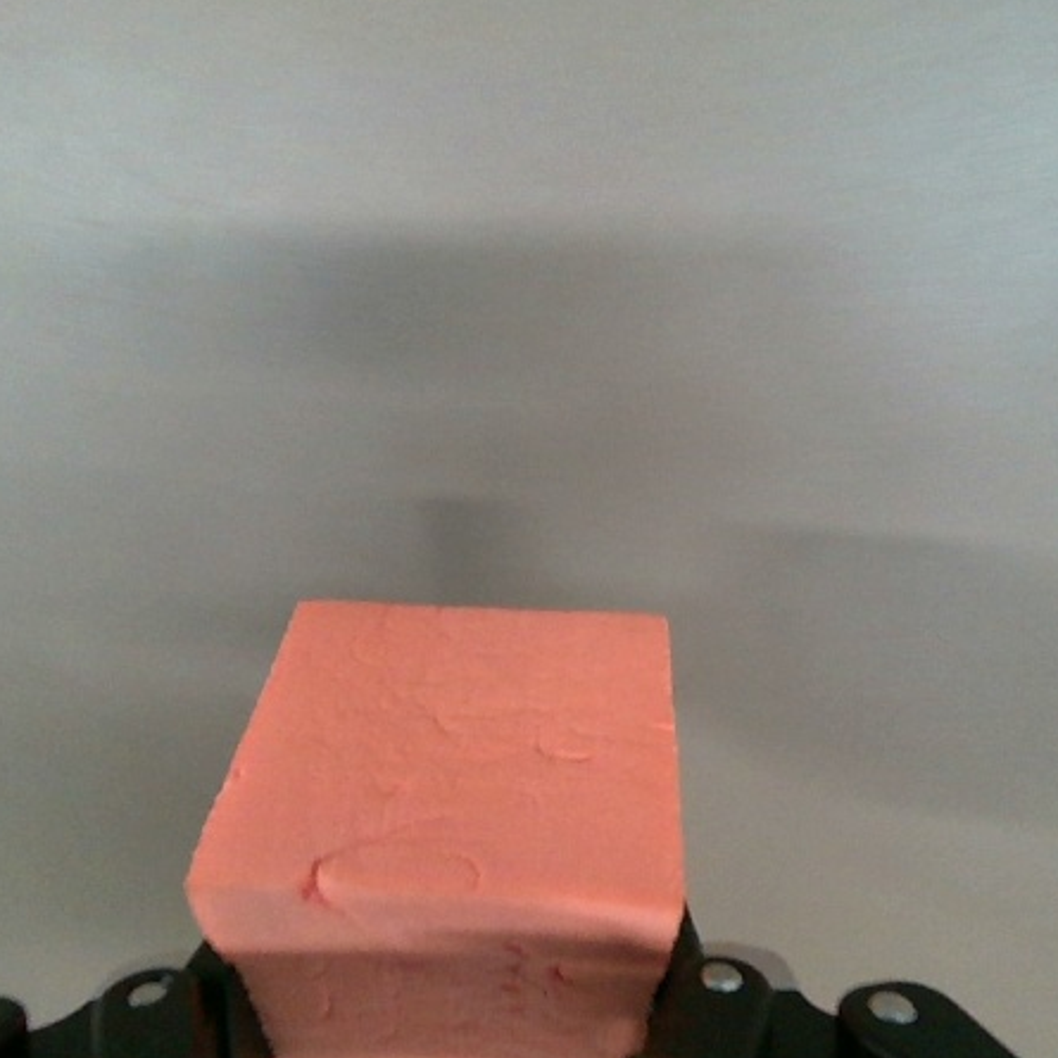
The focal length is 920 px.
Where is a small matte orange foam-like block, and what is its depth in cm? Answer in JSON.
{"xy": [438, 873], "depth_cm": 10.9}
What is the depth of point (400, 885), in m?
0.108
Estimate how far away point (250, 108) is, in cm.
24.3
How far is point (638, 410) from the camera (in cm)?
24.5
